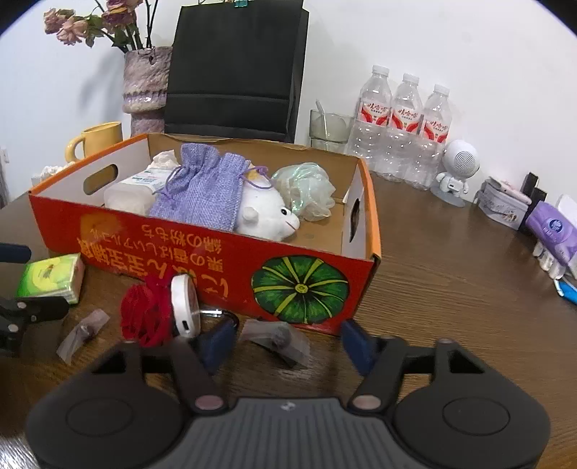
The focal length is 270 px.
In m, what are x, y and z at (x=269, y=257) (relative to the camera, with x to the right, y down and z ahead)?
(-0.012, -0.001, 0.150)

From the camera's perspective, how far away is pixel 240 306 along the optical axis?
0.182 meters

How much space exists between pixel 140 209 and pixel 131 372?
0.222m

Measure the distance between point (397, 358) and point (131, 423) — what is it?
0.077 metres

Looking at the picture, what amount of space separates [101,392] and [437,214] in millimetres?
475

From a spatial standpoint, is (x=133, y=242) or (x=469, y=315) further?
(x=469, y=315)

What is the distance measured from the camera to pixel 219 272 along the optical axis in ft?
0.543

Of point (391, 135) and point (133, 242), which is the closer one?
point (133, 242)

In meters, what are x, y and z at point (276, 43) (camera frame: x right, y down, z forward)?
(-0.022, -0.358, 0.337)

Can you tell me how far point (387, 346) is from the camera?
0.086 m

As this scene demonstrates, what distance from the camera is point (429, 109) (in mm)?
405

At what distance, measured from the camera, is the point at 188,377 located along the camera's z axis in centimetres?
6.5

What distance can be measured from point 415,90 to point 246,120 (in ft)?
1.083

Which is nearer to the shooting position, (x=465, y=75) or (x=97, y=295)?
(x=97, y=295)

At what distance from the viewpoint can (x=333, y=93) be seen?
0.471 metres

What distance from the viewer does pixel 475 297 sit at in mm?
239

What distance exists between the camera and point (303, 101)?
49.2 centimetres

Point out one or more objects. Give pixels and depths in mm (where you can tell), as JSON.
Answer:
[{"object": "white plush", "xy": [267, 213], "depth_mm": 228}, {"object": "black paper bag", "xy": [234, 72], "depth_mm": 381}, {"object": "purple pouch", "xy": [206, 188], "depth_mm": 221}, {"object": "orange cardboard box", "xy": [224, 260], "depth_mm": 158}, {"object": "glass", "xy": [330, 130]}, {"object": "green tissue pack", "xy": [51, 278]}]
